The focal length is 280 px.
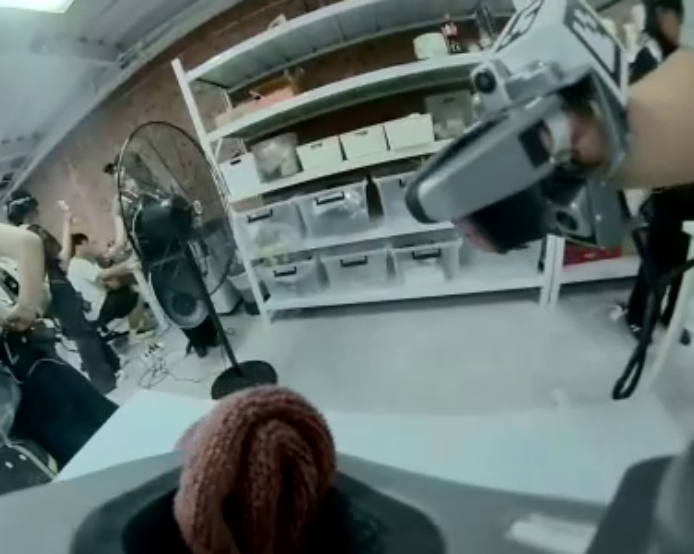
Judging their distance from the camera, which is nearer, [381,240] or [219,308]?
[381,240]

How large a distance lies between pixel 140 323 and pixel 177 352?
0.735 m

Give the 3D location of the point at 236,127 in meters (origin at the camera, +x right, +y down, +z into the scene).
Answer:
(-0.634, -0.967, 1.578)

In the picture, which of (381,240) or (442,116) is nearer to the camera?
(442,116)

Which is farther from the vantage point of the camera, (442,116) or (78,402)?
(442,116)

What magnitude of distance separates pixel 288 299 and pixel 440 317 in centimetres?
108.1

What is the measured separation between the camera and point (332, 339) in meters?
1.850

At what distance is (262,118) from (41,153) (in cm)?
359.9

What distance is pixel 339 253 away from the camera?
187.5 centimetres

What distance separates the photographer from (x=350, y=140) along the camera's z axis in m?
1.568

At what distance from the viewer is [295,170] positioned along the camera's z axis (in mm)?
1661

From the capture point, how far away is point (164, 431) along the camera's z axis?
0.169 meters

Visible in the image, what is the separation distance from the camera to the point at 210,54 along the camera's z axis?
1877mm

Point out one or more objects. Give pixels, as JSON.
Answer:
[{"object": "cloth", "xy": [253, 501]}]

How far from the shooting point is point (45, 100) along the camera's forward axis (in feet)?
5.464

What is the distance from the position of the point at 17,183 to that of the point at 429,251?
571.0 centimetres

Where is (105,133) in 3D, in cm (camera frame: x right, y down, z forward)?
(-246.0, -172.0, 214.7)

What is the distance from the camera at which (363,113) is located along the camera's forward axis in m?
1.964
